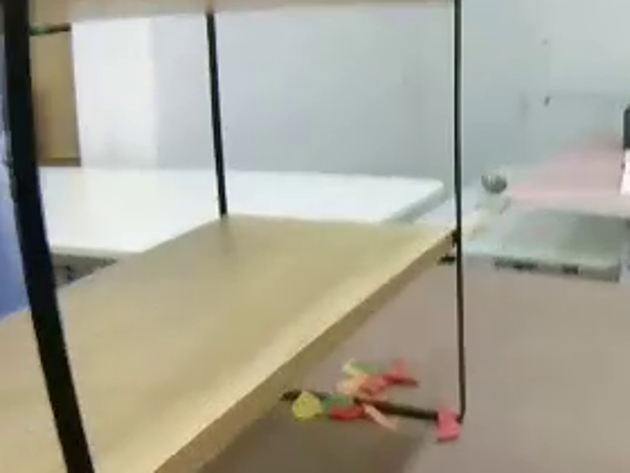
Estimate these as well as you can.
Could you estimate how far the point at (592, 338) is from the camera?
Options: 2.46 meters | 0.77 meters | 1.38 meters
0.77 meters
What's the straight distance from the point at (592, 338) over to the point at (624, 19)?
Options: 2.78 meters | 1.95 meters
2.78 meters
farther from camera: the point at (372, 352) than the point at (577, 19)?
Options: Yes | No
No
